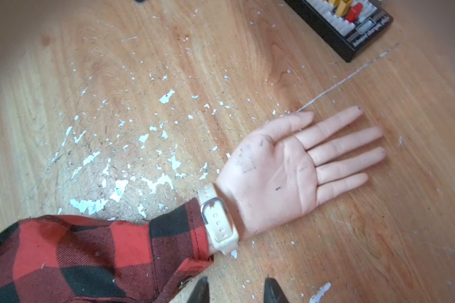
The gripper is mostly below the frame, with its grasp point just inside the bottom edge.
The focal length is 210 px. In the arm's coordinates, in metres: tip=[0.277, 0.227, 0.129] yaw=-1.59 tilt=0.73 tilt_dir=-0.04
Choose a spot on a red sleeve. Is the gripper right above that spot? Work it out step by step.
Red sleeve: at (61, 272)
Spot straight below the gripper: (234, 260)
Offset right in the picture: about -0.121 m
Offset up in the picture: about 0.000 m
Picture right, in the arm's axes = (cos(yaw), sin(yaw)) = (cos(-1.59), sin(-1.59)) = (-0.019, -1.000)
Picture up, in the arm's axes = (-sin(yaw), cos(yaw)) = (1.000, -0.019)
Move = offset right * picture right + offset up * picture up = -0.121 * (-0.019, -1.000) + 0.000 * (1.000, -0.019) = (0.002, 0.121) m
Goal = tip + move = (0.277, 0.227) + (0.002, 0.121) = (0.279, 0.348) m
Length of the move = sqrt(0.002^2 + 0.121^2) = 0.121 m
Lined up (within 0.02 m)? 0.121 >= 0.02, so no
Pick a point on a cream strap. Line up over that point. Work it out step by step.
Cream strap: at (222, 233)
Spot straight below the gripper: (234, 260)
Offset right in the picture: about -0.010 m
Offset up in the picture: about 0.025 m
Picture right, in the arm's axes = (cos(yaw), sin(yaw)) = (cos(-1.59), sin(-1.59)) = (-0.019, -1.000)
Picture up, in the arm's axes = (-sin(yaw), cos(yaw)) = (1.000, -0.019)
Move = offset right * picture right + offset up * picture up = -0.010 * (-0.019, -1.000) + 0.025 * (1.000, -0.019) = (0.025, 0.010) m
Goal = tip + move = (0.277, 0.227) + (0.025, 0.010) = (0.302, 0.237) m
Length of the move = sqrt(0.025^2 + 0.010^2) = 0.027 m
Lined up already (within 0.02 m)? 0.027 >= 0.02, so no
